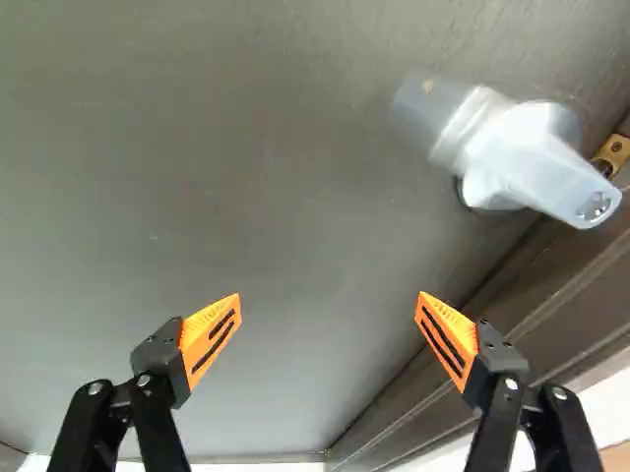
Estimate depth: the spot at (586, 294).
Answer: 6.9 inches
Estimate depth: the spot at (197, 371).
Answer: 5.1 inches
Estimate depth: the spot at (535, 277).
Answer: 8.2 inches
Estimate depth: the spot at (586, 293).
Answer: 6.9 inches
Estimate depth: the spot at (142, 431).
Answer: 3.3 inches
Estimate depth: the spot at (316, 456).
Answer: 30.6 inches
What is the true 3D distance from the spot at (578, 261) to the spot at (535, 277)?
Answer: 1.4 inches
